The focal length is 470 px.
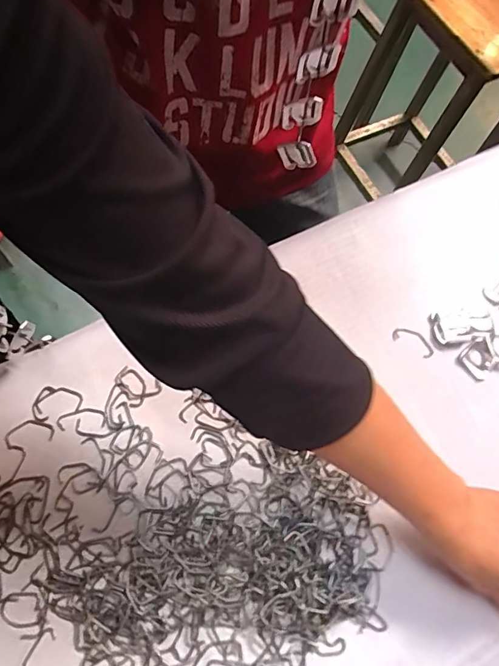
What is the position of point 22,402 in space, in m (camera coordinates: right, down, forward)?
(-0.201, 0.060, 0.416)

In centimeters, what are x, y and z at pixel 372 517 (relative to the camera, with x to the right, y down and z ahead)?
(10.3, 15.3, 41.7)

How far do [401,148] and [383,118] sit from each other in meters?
0.21

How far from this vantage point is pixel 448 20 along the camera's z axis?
2.828 ft

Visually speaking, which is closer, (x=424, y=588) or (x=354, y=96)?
(x=424, y=588)

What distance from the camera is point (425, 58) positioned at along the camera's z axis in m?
0.97

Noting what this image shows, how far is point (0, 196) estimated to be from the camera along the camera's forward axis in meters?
0.18

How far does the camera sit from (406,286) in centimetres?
48.6

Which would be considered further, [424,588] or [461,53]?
[461,53]

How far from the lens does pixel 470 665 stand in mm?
393

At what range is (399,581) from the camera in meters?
0.41

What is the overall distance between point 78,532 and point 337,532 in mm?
212

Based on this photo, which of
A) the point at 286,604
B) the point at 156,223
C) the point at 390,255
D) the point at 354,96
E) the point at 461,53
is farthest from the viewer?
the point at 354,96

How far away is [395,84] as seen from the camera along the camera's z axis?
3.735 feet

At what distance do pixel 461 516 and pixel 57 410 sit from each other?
32.9cm

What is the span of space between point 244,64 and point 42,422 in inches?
14.03

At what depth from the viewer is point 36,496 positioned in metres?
0.40

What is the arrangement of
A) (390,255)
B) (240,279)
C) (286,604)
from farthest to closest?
(390,255) > (286,604) > (240,279)

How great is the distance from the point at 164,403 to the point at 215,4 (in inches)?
12.97

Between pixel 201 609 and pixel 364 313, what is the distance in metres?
0.29

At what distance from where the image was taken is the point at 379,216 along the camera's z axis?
0.50m

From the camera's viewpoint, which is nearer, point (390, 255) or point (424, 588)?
point (424, 588)

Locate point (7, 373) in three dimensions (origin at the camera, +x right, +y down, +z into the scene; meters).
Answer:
(-0.220, 0.035, 0.425)
